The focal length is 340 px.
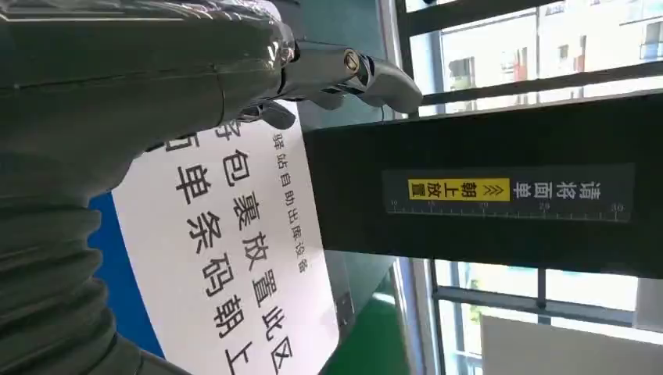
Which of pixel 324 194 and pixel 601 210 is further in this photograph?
pixel 324 194

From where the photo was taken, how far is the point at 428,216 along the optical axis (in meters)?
0.315

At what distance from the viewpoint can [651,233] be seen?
24.0 cm

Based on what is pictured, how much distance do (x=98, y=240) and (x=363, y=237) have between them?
233 millimetres

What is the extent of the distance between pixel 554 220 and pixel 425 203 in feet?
0.333

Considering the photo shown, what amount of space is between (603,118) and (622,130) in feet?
0.048

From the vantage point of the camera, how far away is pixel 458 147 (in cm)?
28.6

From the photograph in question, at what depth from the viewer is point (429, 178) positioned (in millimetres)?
305

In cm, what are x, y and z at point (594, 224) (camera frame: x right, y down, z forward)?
(20.0, 2.6, 25.4)

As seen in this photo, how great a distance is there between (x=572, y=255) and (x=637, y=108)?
0.115 metres

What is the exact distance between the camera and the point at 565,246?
26.7cm

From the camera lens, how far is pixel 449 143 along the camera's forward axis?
289 millimetres

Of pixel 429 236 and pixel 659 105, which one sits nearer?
pixel 659 105

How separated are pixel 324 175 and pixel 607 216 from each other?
0.239 metres

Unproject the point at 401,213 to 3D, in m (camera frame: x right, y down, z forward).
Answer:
(0.068, 0.023, 0.326)

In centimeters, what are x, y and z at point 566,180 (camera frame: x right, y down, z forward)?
(17.9, -0.7, 25.5)

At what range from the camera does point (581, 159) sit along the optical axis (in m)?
0.247

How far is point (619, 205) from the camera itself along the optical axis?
24.3 centimetres

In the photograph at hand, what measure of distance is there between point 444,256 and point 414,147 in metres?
0.107

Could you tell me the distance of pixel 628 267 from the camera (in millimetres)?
251

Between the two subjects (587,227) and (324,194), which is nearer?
(587,227)
